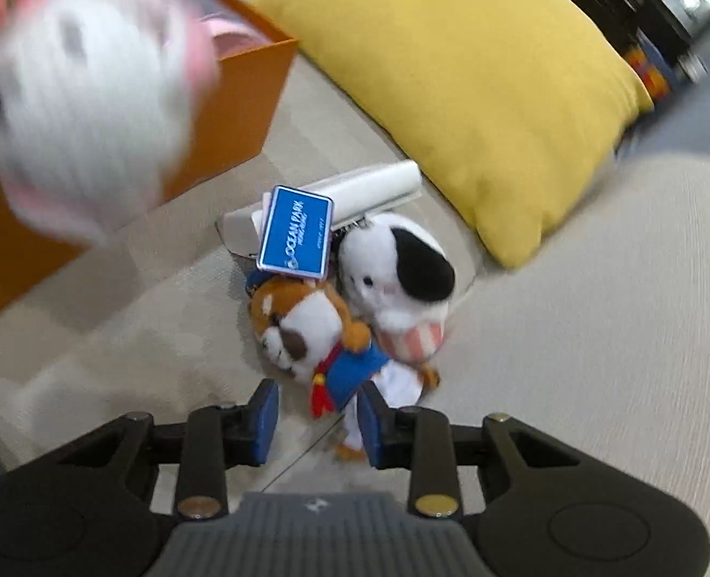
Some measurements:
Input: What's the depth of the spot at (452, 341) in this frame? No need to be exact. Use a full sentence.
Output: From the lens, the spot at (452, 341) is about 323 mm away.
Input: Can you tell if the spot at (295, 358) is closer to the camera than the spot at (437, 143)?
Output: Yes
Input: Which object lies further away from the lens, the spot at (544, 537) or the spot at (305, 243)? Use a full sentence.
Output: Of the spot at (544, 537) and the spot at (305, 243), the one sitting further away is the spot at (305, 243).
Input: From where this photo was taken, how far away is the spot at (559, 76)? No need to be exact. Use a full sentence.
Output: In this image, the depth of the spot at (559, 76) is roughly 354 mm.
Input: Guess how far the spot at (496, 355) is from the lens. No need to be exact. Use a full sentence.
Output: The distance from the camera to the spot at (496, 355) is 272 mm.
